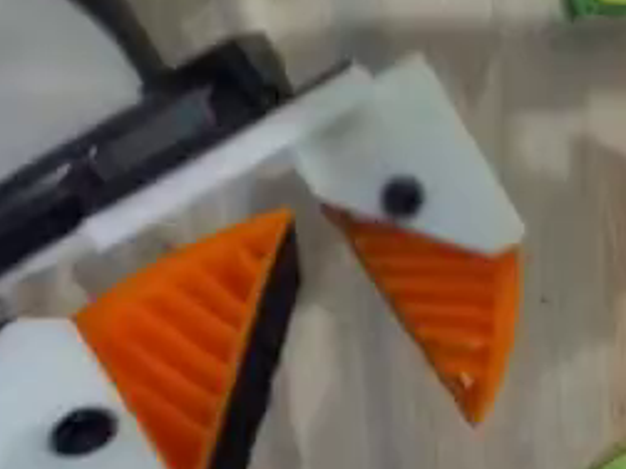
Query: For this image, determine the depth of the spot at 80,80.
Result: 0.196 m
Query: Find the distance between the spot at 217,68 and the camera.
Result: 0.207 m
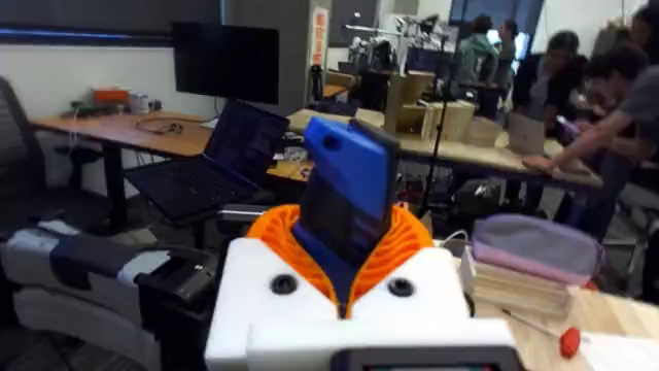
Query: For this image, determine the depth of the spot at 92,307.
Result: 0.390 m
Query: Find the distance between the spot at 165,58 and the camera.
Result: 2.306 m
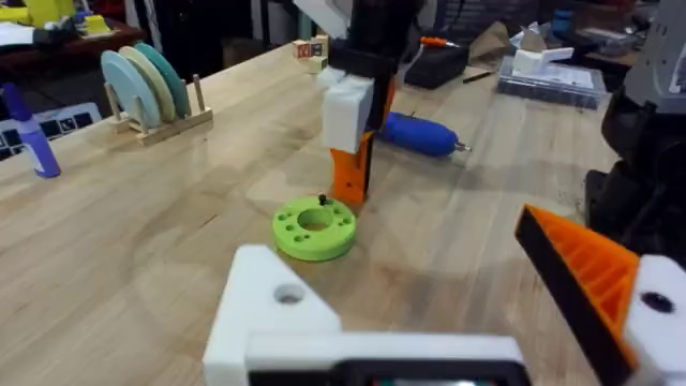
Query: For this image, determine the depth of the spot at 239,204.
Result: 0.462 m
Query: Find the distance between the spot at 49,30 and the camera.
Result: 1.182 m
